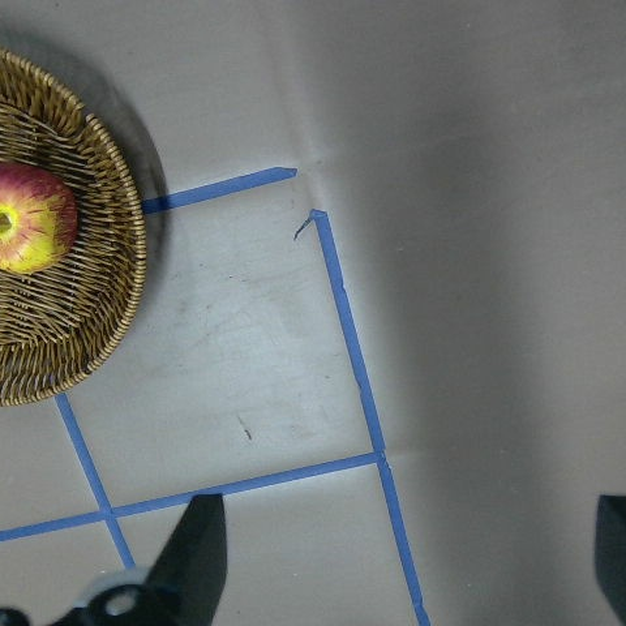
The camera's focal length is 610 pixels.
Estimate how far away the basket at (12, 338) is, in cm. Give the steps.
Physical size ≈ 22.4 cm
Edge pixels: (36, 67), (36, 401)
Apparent size = 401 − 67 = 334 px
Depth = focal length × physical size ÷ apparent size = 610 × 22.4 ÷ 334 = 40.9 cm
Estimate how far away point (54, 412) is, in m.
0.472
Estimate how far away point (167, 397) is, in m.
0.472
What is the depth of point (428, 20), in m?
0.396
